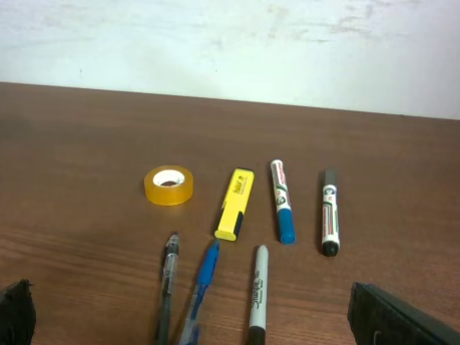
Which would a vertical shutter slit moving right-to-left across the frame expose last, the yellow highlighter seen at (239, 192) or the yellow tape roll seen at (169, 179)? The yellow tape roll
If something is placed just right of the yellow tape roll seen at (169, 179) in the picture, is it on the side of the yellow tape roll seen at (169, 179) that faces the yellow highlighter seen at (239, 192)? Yes
